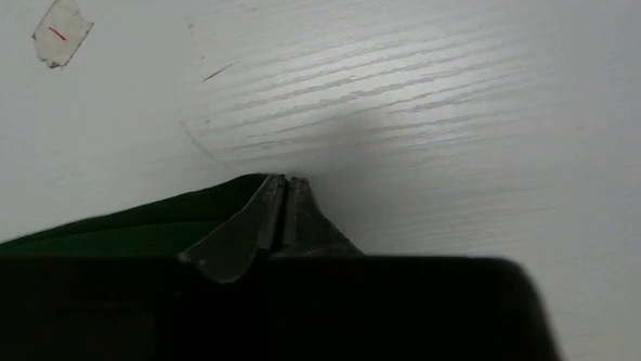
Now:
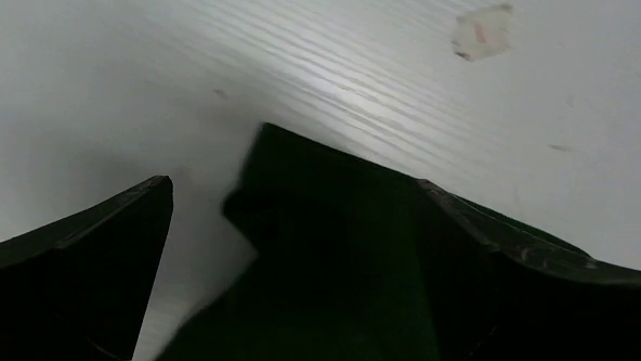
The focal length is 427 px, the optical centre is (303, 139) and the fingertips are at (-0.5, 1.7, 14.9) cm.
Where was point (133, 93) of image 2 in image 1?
out of view
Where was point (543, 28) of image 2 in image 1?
out of view
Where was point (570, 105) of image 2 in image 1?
[192, 27]
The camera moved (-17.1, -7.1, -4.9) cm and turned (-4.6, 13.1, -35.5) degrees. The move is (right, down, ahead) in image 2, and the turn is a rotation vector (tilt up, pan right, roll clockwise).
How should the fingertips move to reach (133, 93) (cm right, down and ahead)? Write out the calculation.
Match in image 1: out of view, so can't triangulate
Estimated depth: about 18.4 cm
Right of the camera = (x - centre x) * depth / focal length = (133 - 303) * 18.4 / 427 = -7.3 cm
Down from the camera = (y - centre y) * depth / focal length = (93 - 139) * 18.4 / 427 = -2.0 cm
Offset = (right, down, depth) - fingertips = (-7.3, -2.0, 18.4) - (-0.5, 1.7, 14.9) = (-6.8, -3.7, 3.5) cm
If I closed now, would that point be between the fingertips? no
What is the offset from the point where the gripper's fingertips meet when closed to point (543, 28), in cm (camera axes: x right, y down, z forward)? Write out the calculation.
Match in image 1: out of view, so can't triangulate
Estimated depth: about 20.0 cm
Right of the camera: about 11.4 cm
Down from the camera: about -5.3 cm
Offset = (right, down, depth) - fingertips = (11.4, -5.3, 20.0) - (-0.5, 1.7, 14.9) = (11.9, -7.0, 5.1) cm
If I closed now, would that point be between the fingertips? no
